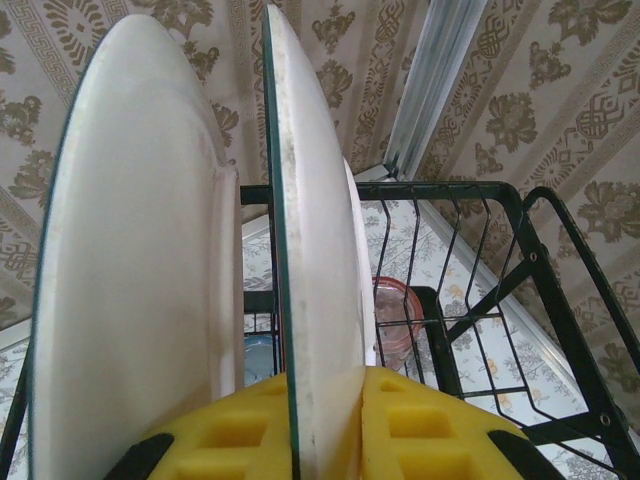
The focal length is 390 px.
Q1. Depth ordering question: point column 57, row 314 in front of point column 239, row 155 relative to the camera? Yes or no?
A1. yes

Q2. Estimate the camera's range to point column 510, row 17. [inches]
A2. about 15.3 inches

Q3. what depth is point column 273, row 389 at
[inches]
A3. about 3.1 inches

Q4. Need depth of point column 580, row 27 from the camera. [inches]
A4. about 13.3 inches

Q5. Looking at this photo, is point column 412, row 124 or point column 330, row 307 farther from where the picture was taken?
A5. point column 412, row 124

